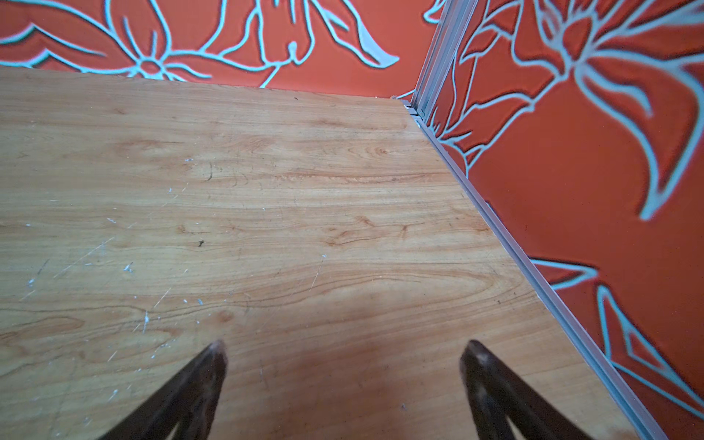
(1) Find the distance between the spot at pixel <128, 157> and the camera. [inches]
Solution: 10 inches.
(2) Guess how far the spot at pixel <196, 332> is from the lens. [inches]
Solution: 6 inches.
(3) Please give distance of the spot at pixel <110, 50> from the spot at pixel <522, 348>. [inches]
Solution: 23 inches.
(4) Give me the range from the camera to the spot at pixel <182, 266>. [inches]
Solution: 7 inches.
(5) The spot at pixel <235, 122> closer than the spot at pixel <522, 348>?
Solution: Nope.
